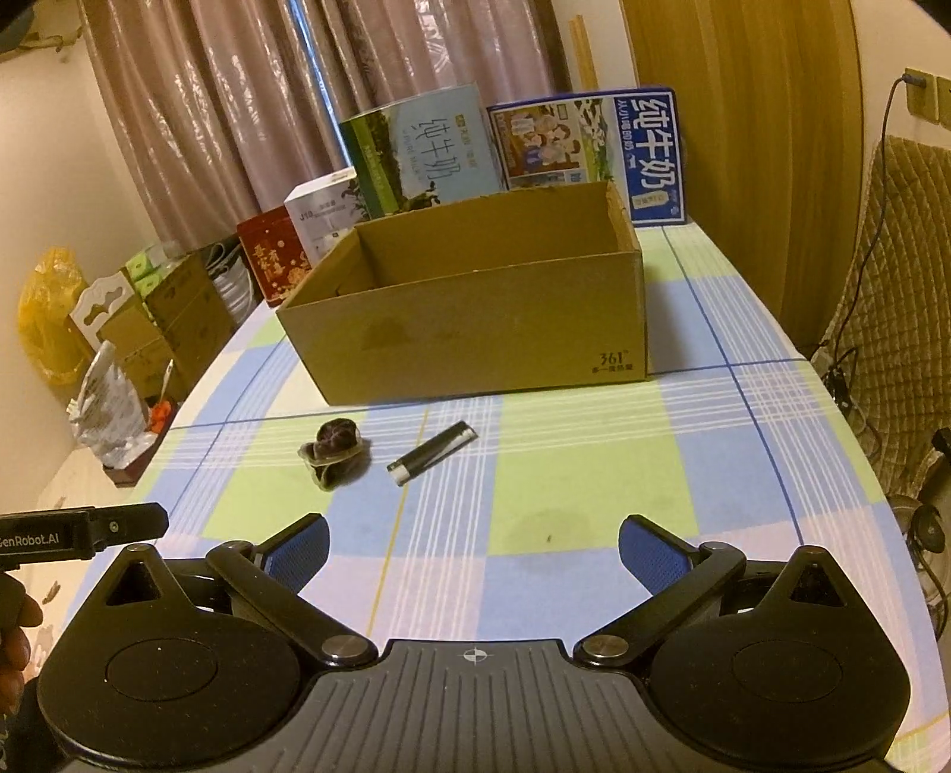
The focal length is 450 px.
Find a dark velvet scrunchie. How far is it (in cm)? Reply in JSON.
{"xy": [333, 452], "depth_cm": 37.0}
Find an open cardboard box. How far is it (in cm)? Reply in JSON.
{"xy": [476, 333], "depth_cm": 37.7}
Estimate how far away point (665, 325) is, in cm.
43.9
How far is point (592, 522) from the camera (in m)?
0.299
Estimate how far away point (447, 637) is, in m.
0.260
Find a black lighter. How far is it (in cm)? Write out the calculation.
Pixel: (433, 455)
Endpoints: (392, 477), (471, 427)
Apparent size = sqrt((471 - 392)^2 + (477 - 427)^2) = 93 px
Real size: about 8.0 cm
Depth = focal length * real size / apparent size = 450 * 8.0 / 93 = 38.7 cm
